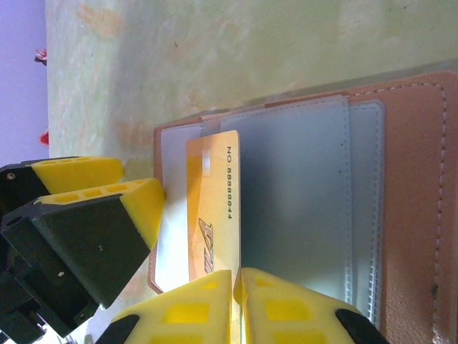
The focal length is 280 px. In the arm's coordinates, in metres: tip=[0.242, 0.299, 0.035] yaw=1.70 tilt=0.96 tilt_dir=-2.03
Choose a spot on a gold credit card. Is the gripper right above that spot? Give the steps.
Gold credit card: pixel (211, 215)
Where the gripper would land: (282, 267)
Gap right in the picture ≈ -0.019 m
Gap up in the picture ≈ 0.021 m
Picture right, in the arm's axes = (cos(yaw), sin(yaw)) = (cos(1.70), sin(1.70)) = (-0.129, 0.992)
Picture up, in the arm's axes = (-sin(yaw), cos(yaw)) = (-0.992, -0.129)
Move = gap right × picture right + gap up × picture up = -0.019 × (-0.129, 0.992) + 0.021 × (-0.992, -0.129) = (-0.018, -0.022) m
Target = tip + move = (0.242, 0.299) + (-0.018, -0.022) = (0.224, 0.277) m
Length of the move = √((-0.018)² + (-0.022)²) = 0.028 m
Lined up (within 0.02 m)? 0.028 ≥ 0.02, so no
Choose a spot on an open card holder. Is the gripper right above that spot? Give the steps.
Open card holder: pixel (408, 179)
Where the gripper would land: (282, 267)
Gap right in the picture ≈ 0.045 m
Gap up in the picture ≈ 0.033 m
Picture right, in the arm's axes = (cos(yaw), sin(yaw)) = (cos(1.70), sin(1.70)) = (-0.129, 0.992)
Picture up, in the arm's axes = (-sin(yaw), cos(yaw)) = (-0.992, -0.129)
Move = gap right × picture right + gap up × picture up = 0.045 × (-0.129, 0.992) + 0.033 × (-0.992, -0.129) = (-0.039, 0.040) m
Target = tip + move = (0.242, 0.299) + (-0.039, 0.040) = (0.203, 0.339) m
Length of the move = √((-0.039)² + 0.040²) = 0.056 m
Lined up (within 0.02 m)? 0.056 ≥ 0.02, so no
